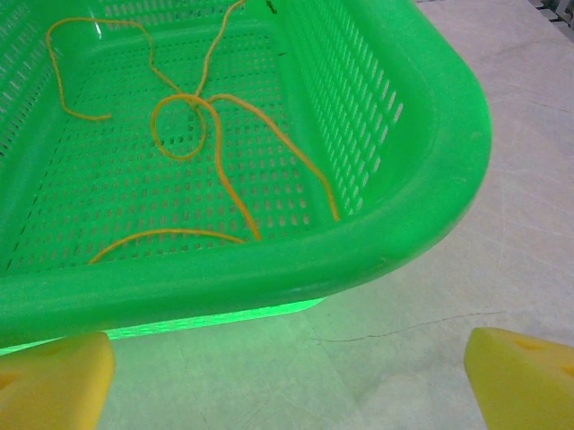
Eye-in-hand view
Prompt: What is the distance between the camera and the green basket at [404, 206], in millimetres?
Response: 82 millimetres

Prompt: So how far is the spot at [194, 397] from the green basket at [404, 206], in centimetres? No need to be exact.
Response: 12 centimetres

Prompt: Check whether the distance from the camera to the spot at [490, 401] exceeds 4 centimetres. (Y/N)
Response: Y

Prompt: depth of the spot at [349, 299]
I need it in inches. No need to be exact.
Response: 7 inches

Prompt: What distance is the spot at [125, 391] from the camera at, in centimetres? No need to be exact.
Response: 15 centimetres

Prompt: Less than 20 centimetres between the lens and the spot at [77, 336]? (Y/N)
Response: Y

